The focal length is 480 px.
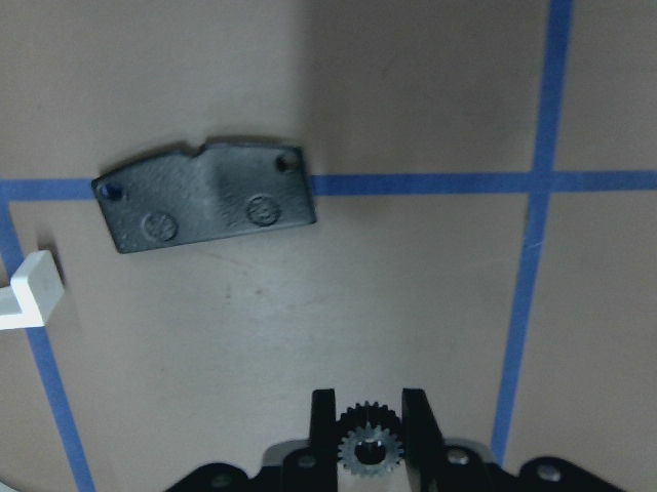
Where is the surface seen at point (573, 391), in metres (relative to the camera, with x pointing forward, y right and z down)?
(0.269, 0.137, 0.081)

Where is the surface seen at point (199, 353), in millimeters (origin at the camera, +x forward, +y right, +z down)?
(243, -67, 54)

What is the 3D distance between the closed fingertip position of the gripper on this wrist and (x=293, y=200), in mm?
93

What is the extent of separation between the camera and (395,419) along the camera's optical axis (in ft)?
0.487

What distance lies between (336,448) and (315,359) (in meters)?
0.119

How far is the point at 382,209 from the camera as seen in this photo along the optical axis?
21.8 cm

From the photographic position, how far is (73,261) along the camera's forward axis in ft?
0.718

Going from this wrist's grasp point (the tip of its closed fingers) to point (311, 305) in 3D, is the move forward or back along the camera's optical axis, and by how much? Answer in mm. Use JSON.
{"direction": "forward", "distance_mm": 76}

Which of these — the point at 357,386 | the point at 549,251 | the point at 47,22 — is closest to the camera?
the point at 47,22

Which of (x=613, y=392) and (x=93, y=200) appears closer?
(x=93, y=200)

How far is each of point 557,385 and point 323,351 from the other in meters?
0.134

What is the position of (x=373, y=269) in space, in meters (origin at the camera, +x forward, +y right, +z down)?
(0.230, 0.020, 0.010)

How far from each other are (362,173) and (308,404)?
0.432ft

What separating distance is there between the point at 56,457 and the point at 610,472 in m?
0.332

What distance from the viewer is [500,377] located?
0.858 feet

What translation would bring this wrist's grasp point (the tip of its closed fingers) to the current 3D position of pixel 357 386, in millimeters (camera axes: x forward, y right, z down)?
(98, 2, 18)

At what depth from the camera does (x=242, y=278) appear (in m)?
0.228

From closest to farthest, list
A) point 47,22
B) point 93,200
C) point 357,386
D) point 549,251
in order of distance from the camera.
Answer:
point 47,22, point 93,200, point 549,251, point 357,386

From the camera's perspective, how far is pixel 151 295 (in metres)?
0.228

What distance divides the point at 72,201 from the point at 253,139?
84 millimetres

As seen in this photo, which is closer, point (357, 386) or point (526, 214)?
point (526, 214)

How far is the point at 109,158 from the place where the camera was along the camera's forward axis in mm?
201

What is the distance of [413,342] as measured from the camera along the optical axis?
249 millimetres

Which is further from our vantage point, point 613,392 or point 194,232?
point 613,392

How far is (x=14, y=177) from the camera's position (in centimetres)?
20.2

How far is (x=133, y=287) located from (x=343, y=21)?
0.151m

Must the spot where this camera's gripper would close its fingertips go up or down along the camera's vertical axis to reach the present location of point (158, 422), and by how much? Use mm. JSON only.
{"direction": "down", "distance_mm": 38}
